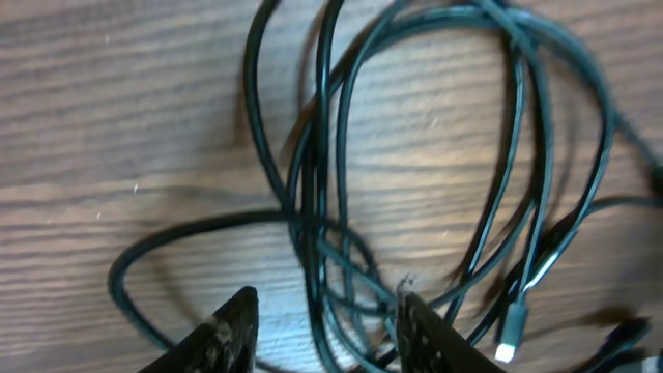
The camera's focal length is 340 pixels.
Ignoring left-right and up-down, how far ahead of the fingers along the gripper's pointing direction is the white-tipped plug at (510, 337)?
That'd be 2.1 inches.

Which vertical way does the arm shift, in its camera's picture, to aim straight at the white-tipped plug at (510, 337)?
Down, in its own frame.

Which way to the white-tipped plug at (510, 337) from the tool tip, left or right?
Right, no doubt.

